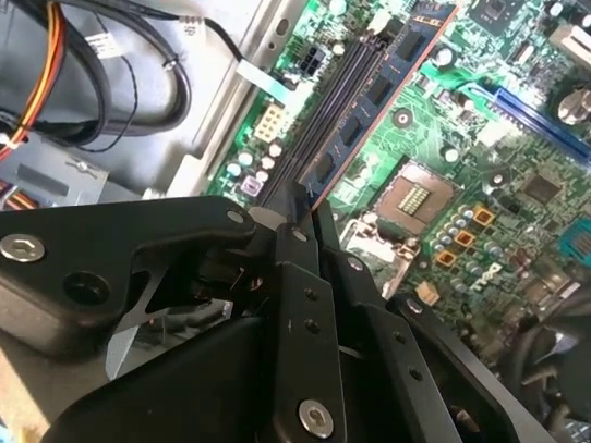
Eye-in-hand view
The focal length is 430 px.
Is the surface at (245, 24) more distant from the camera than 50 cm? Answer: No
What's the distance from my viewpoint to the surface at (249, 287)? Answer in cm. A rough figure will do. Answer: 11 cm
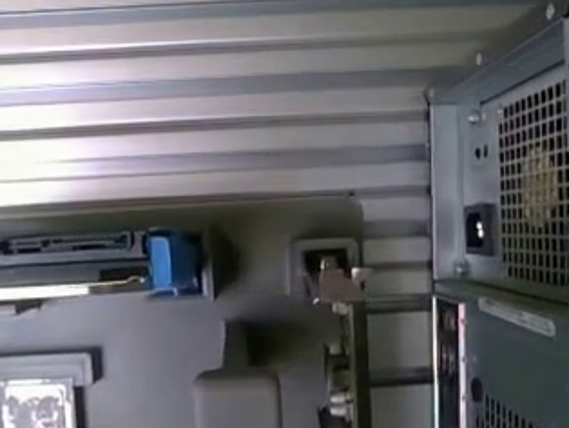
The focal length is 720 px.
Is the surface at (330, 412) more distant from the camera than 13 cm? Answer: Yes
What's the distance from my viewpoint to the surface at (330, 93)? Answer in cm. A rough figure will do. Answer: 38 cm
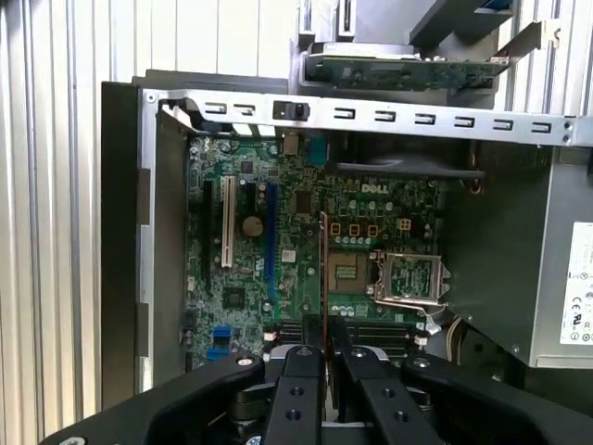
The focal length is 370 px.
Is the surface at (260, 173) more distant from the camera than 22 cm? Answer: Yes
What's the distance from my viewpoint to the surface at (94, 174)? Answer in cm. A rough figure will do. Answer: 36 cm
